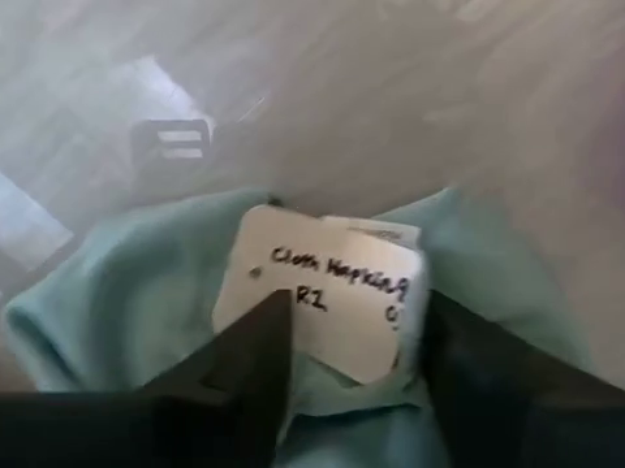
Question: Distance of the pale teal towel located at (124, 293) from the lens? (in inches) Round it.
Answer: 4 inches

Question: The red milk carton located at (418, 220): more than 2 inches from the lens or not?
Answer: I can't see the red milk carton here.

